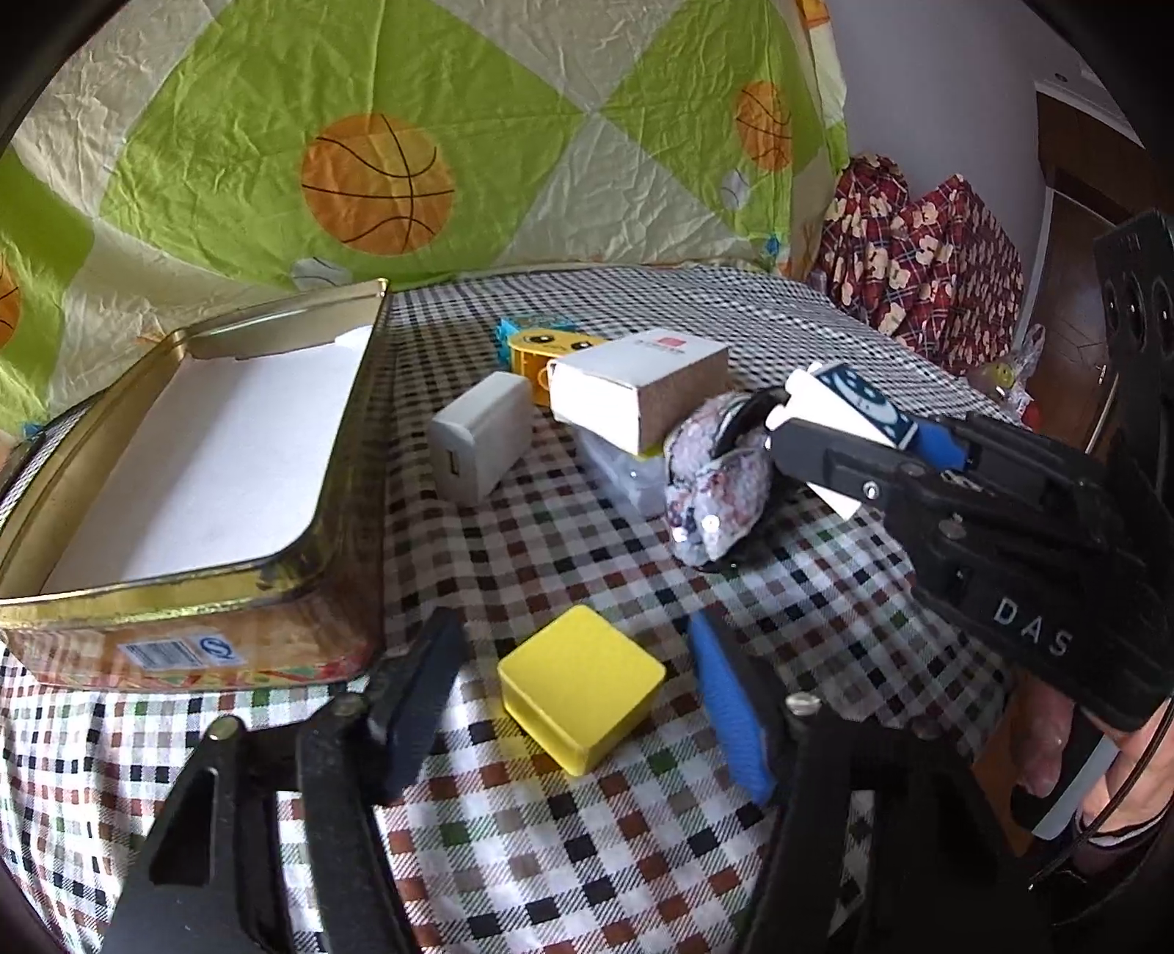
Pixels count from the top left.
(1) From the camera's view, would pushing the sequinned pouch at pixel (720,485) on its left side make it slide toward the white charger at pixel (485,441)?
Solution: No.
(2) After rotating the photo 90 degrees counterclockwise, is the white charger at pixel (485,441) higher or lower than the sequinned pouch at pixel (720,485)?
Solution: Lower.
